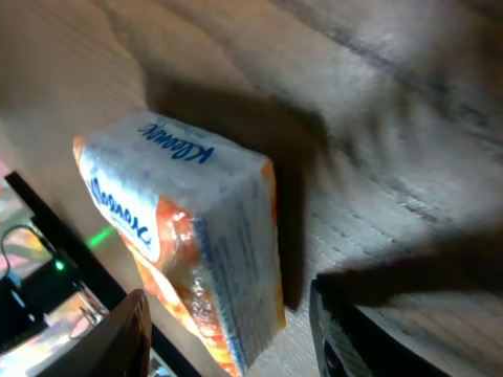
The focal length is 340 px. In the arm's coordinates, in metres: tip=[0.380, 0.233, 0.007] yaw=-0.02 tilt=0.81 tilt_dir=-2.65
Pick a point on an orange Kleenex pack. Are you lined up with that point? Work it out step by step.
Orange Kleenex pack: pixel (180, 186)
Going straight down, the gripper lands at: (222, 311)
Error right in the image ≈ -0.012 m
Error up in the image ≈ 0.042 m
Image right, in the arm's axes = (cos(yaw), sin(yaw)) = (cos(-0.02), sin(-0.02)) = (1.000, -0.020)
Image up, in the arm's axes = (-sin(yaw), cos(yaw)) = (0.020, 1.000)
Move = error right × image right + error up × image up = -0.012 × (1.000, -0.020) + 0.042 × (0.020, 1.000) = (-0.011, 0.042) m
Goal = tip + move = (0.380, 0.233) + (-0.011, 0.042) = (0.369, 0.275) m
Length of the move = √((-0.011)² + 0.042²) = 0.043 m
Lined up (within 0.02 m)? 0.043 ≥ 0.02, so no
